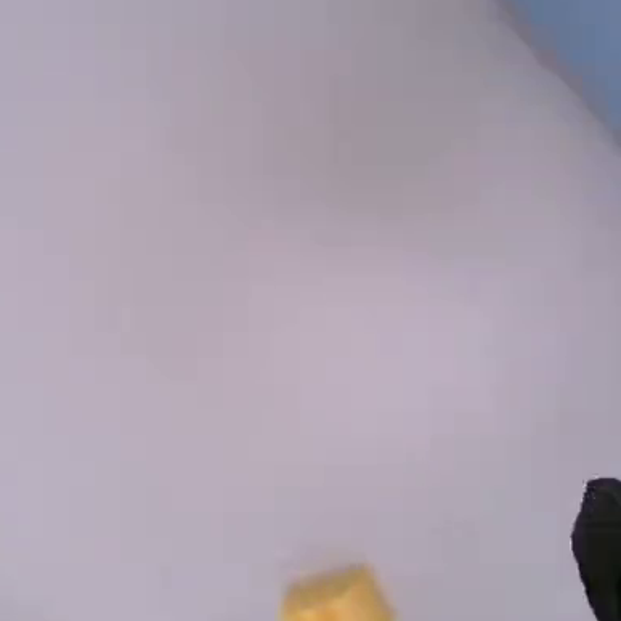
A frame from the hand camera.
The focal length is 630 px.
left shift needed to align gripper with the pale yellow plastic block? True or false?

false

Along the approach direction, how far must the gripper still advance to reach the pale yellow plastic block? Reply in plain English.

Still 0.139 meters.

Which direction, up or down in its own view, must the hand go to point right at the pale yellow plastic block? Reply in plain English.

Camera frame says down.

